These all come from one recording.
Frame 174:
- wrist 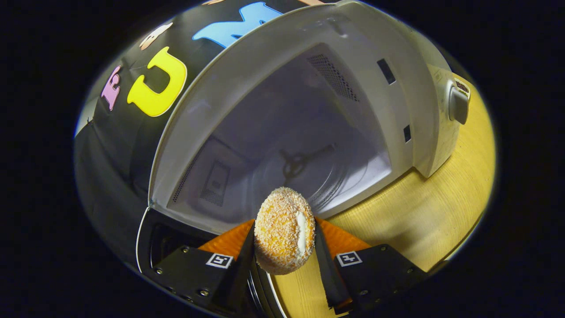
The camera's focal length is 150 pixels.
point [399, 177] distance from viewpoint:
16 cm
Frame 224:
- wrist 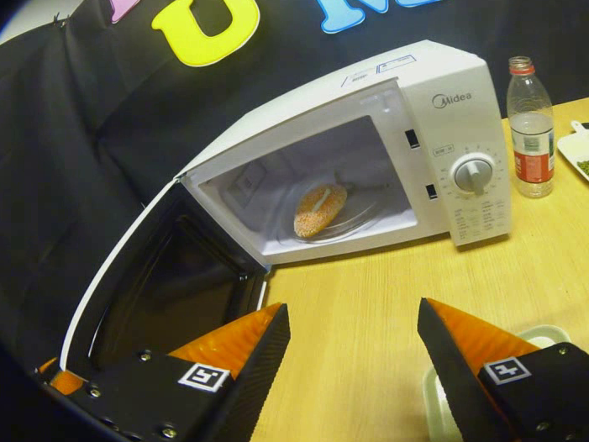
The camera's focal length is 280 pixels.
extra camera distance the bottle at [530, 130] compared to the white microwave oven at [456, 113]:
3 cm
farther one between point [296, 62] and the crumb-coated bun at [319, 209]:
Point [296, 62]
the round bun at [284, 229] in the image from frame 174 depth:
10 cm
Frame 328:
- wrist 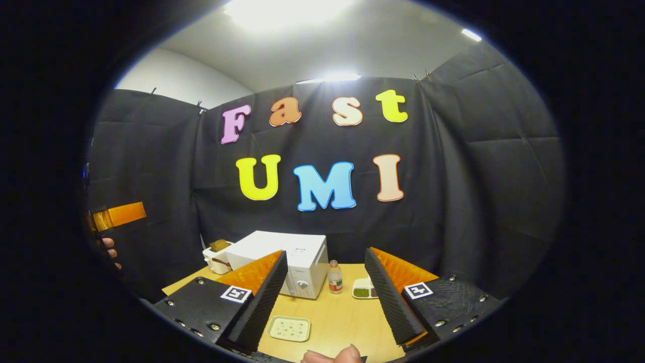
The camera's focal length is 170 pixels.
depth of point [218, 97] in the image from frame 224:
66 cm
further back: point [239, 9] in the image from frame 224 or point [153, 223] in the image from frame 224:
Point [239, 9] in the image from frame 224
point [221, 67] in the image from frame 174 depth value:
6 cm
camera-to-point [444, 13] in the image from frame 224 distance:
32 cm
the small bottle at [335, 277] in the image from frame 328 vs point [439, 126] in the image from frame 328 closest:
The small bottle at [335, 277] in the image from frame 328
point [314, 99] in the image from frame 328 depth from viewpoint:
94 cm
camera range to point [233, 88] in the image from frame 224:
63 cm
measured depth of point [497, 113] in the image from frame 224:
16 cm
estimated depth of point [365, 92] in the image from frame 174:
8 cm
